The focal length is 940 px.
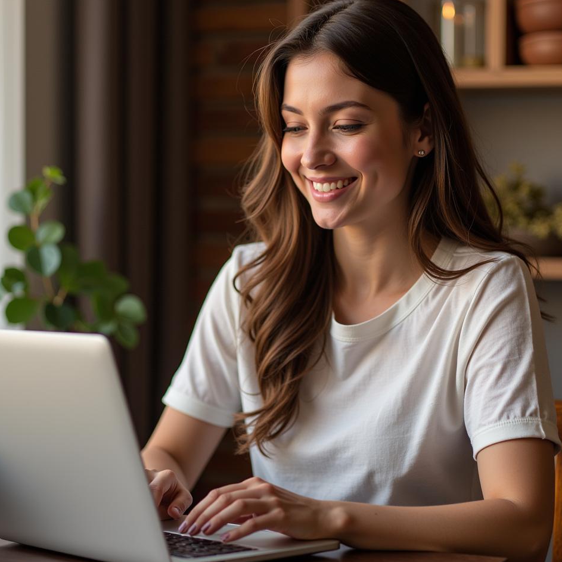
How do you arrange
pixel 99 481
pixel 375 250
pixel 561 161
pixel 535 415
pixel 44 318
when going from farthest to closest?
1. pixel 561 161
2. pixel 44 318
3. pixel 375 250
4. pixel 535 415
5. pixel 99 481

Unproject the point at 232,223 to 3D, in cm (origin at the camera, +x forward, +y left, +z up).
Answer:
(325, 17, 20)

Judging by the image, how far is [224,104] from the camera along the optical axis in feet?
10.7

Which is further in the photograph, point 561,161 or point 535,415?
point 561,161

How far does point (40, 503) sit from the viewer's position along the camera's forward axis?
1.03 m

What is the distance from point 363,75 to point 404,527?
2.39 ft

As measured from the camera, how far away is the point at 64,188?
2.82 metres

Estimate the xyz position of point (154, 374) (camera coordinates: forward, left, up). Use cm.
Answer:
(317, 43, -32)

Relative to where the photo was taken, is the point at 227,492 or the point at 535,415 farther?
the point at 535,415

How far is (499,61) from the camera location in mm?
2684

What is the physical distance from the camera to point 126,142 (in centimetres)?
290

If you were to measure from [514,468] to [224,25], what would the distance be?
2.33 m

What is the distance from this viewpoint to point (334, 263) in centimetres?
170

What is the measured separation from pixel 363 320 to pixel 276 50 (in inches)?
19.0

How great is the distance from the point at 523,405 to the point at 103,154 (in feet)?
5.70

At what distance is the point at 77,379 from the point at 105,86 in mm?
1952

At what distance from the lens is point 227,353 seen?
170 centimetres

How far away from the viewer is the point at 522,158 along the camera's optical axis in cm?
296

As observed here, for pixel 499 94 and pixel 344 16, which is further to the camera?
pixel 499 94

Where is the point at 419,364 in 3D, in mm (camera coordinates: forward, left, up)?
(1486, -220, -132)

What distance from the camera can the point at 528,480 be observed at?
1.24m

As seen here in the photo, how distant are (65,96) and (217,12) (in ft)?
2.32

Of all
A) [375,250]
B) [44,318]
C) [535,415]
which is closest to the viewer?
[535,415]
